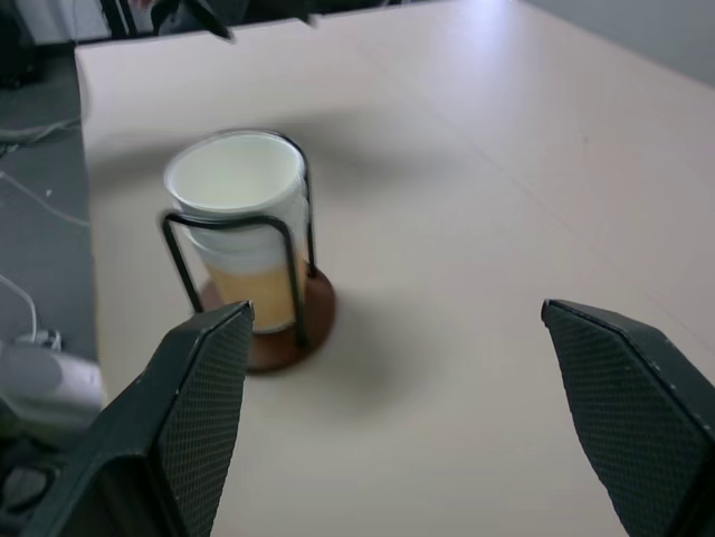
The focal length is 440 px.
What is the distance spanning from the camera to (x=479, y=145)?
17.66 inches

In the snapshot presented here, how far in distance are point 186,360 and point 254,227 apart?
15.0cm

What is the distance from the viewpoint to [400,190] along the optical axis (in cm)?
39.1

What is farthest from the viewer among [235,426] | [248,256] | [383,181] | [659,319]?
[383,181]

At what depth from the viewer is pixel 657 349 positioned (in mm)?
71

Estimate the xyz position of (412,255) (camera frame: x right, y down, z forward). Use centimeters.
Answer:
(4.6, -0.9, 33.3)

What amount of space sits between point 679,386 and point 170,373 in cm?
7.6

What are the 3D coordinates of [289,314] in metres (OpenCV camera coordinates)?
(-0.038, 0.029, 0.273)

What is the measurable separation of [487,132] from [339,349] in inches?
12.32

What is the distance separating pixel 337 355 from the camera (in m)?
0.27

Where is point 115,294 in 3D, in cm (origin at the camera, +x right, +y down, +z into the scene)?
(-16.6, 1.9, 30.7)

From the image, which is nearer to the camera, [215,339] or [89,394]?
[215,339]

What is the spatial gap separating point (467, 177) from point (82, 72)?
1.638ft

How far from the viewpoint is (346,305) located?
298 mm

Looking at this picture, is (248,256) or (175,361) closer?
(175,361)

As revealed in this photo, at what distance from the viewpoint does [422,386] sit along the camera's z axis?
25.9cm

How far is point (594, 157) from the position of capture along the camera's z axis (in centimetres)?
43.8

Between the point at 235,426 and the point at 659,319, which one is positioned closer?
the point at 235,426

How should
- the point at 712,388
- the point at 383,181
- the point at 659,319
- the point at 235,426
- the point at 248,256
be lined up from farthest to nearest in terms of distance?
the point at 383,181 → the point at 659,319 → the point at 248,256 → the point at 235,426 → the point at 712,388

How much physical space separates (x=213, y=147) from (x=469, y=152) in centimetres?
28.5

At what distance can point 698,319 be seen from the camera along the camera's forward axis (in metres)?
0.30

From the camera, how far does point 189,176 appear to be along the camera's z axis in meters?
0.22

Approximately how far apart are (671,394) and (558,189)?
14.79 inches
